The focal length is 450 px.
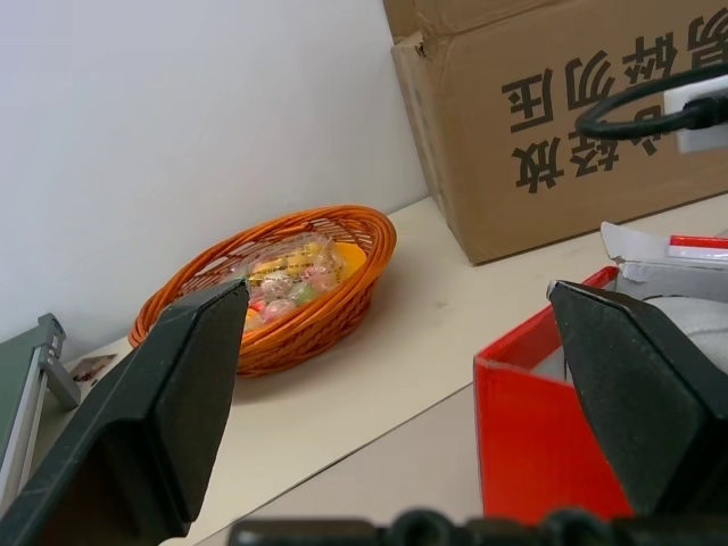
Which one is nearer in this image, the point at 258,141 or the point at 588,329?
the point at 588,329

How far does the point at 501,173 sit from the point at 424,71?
0.386ft

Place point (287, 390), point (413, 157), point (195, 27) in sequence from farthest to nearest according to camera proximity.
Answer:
point (413, 157), point (195, 27), point (287, 390)

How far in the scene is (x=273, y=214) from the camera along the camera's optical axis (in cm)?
62.0

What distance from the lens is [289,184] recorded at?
0.618m

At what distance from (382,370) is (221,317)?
0.292m

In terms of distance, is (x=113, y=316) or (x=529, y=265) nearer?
(x=529, y=265)

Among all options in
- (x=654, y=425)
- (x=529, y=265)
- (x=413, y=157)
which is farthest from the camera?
(x=413, y=157)

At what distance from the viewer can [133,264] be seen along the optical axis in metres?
0.576

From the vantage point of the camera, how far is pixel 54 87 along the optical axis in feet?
1.645

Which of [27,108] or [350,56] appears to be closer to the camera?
[27,108]

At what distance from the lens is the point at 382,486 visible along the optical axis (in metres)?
0.272

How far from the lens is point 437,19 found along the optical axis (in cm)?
37.0

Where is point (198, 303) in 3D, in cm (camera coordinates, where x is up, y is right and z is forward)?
(-0.5, -3.0, 8.2)

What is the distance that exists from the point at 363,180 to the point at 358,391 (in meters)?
0.377

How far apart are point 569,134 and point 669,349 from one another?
397 mm

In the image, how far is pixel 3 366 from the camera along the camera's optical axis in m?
0.447

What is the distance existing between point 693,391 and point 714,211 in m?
0.464

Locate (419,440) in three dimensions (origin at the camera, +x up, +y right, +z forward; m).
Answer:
(-0.110, 0.036, 0.294)

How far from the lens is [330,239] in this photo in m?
0.520

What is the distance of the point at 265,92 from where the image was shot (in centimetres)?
57.9

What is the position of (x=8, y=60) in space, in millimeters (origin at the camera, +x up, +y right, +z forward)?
(233, -389, 482)

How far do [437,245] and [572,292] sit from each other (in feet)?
1.459
